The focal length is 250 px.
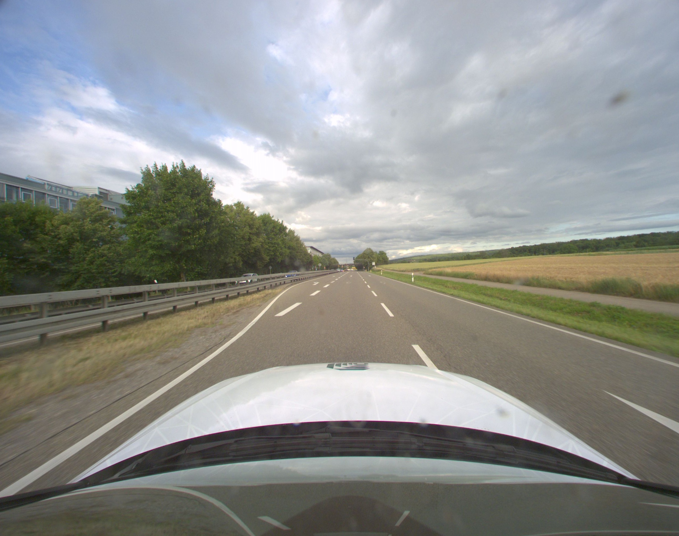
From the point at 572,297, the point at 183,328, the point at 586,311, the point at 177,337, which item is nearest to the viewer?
the point at 177,337

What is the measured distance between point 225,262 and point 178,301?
3281cm

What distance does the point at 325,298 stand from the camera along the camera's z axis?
42.1 ft

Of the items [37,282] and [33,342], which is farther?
[37,282]

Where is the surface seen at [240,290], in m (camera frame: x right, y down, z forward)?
(-5.73, 1.29, 13.95)

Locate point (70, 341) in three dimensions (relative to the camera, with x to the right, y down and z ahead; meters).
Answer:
(-6.18, 1.68, 5.74)

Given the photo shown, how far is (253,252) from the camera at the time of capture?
44.2 m

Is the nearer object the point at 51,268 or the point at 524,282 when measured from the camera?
the point at 524,282

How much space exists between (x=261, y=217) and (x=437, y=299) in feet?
153

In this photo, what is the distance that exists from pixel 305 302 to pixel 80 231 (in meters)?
30.2

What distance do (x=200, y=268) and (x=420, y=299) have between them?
85.3 ft

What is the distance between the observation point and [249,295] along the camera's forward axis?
1557 centimetres

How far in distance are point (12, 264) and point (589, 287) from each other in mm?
46284

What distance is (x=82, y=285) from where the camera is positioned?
2578 centimetres

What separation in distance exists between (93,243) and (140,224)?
34.0 feet

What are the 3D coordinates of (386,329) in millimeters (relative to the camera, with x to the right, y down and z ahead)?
(1040, 1527, 6218)

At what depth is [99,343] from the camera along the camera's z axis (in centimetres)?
530

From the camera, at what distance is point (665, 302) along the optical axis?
36.3 ft

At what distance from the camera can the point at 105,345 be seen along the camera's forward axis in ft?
17.4

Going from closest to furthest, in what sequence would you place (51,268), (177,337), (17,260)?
(177,337)
(17,260)
(51,268)

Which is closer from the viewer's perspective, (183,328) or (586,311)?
(183,328)

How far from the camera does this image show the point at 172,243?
23.8 meters

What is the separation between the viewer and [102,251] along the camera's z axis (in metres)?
26.6
